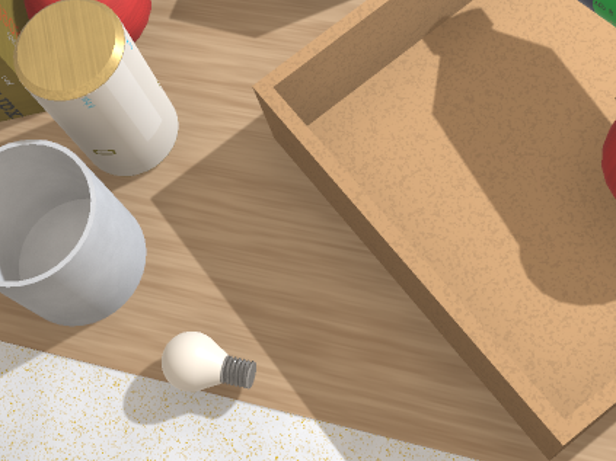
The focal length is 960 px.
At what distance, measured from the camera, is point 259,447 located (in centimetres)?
56.6

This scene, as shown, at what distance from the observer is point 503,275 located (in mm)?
575

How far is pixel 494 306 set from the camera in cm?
57.0

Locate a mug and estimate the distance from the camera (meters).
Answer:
(37, 230), 0.627 meters

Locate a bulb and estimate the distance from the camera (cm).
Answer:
(203, 364), 55.4 cm

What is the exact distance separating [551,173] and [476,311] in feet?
0.324

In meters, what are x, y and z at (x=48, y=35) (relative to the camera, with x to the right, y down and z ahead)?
(-0.147, -0.110, 0.534)

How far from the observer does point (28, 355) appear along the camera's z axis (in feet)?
1.986

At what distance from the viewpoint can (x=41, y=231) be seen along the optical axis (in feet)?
2.055

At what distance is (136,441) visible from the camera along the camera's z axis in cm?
57.8

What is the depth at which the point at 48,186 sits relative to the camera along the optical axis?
604 mm

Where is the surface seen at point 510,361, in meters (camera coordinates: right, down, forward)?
(0.101, 0.066, 0.487)

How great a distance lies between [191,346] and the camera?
0.556 m

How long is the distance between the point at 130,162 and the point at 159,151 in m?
0.021
